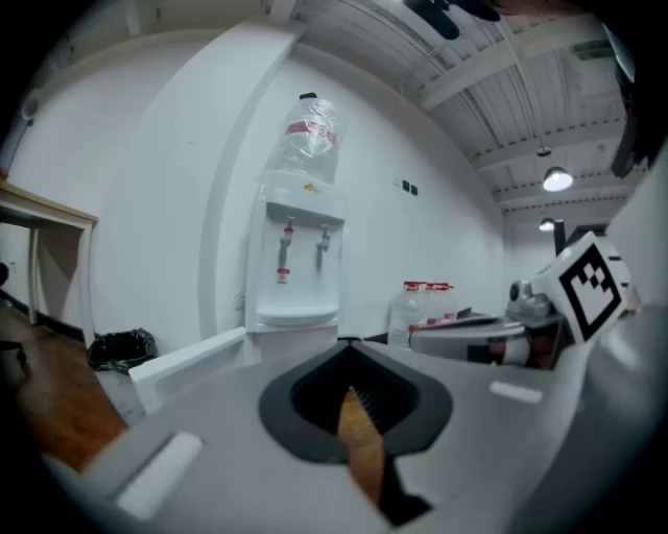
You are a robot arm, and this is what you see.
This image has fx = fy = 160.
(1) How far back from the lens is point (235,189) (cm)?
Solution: Roughly 66.7 cm.
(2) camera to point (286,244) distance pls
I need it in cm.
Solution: I'd say 41.8 cm.
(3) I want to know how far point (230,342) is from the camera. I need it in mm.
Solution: Maybe 287 mm.
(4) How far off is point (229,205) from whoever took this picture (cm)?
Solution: I'd estimate 65.8 cm.
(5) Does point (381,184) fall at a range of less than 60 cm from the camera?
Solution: no
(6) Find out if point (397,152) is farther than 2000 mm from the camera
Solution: no
